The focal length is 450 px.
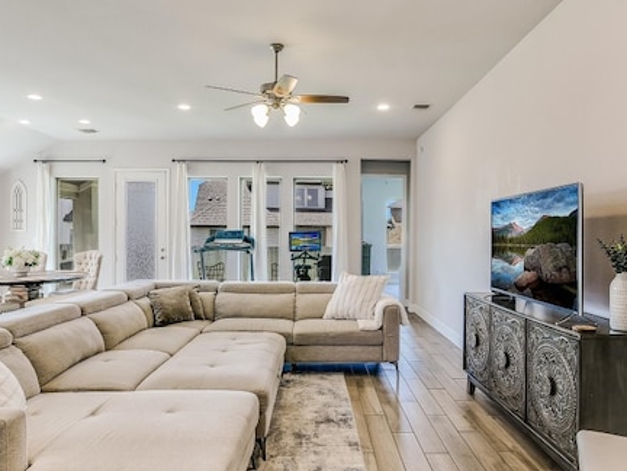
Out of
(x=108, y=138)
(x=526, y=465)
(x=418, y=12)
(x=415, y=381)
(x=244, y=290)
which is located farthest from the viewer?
(x=108, y=138)

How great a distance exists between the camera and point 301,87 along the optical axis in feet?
15.6

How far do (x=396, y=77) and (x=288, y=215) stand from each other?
3644 millimetres

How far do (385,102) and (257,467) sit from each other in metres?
4.13

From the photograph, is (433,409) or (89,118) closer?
(433,409)

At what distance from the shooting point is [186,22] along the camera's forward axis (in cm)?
329

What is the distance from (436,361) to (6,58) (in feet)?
16.1

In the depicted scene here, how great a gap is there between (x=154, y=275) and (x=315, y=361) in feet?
14.4

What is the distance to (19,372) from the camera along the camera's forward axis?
7.83 feet

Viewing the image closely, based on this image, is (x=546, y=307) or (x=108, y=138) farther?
(x=108, y=138)

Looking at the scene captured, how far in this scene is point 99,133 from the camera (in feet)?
23.1

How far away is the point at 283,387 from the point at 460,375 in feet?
5.35

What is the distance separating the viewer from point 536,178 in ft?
11.1

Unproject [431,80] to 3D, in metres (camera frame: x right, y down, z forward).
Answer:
(1.19, -1.56, 4.53)

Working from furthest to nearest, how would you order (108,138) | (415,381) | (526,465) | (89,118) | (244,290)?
1. (108,138)
2. (89,118)
3. (244,290)
4. (415,381)
5. (526,465)

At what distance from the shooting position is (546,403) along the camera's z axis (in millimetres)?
2438

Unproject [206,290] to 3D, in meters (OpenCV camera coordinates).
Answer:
(-1.14, 0.58, 4.90)

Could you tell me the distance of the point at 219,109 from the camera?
5626 millimetres

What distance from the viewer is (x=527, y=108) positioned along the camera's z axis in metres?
3.51

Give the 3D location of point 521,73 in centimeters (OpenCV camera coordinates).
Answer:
(167, -130, 359)

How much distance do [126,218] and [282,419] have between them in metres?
5.54

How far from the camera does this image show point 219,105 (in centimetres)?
543

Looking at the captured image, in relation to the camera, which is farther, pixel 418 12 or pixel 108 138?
pixel 108 138
